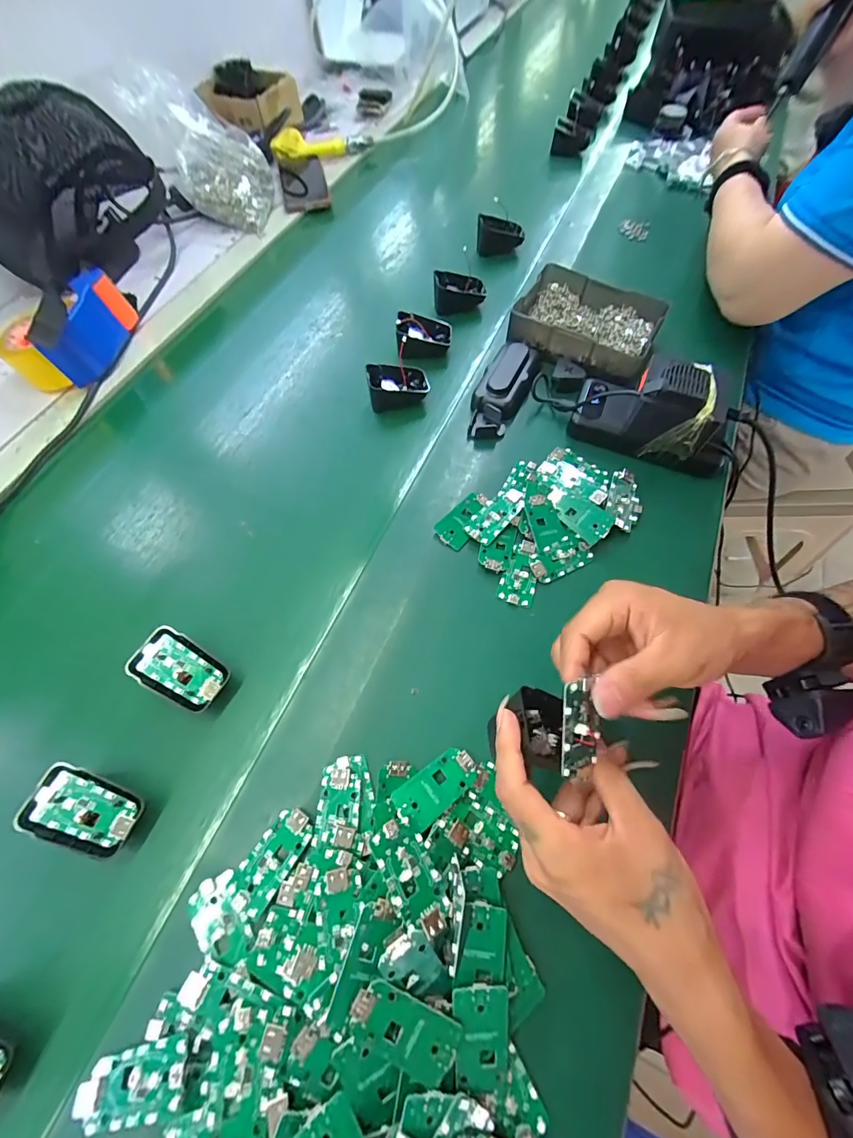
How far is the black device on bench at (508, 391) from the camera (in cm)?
48.2
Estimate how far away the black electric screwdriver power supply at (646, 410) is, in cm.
42.1
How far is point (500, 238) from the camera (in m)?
0.61
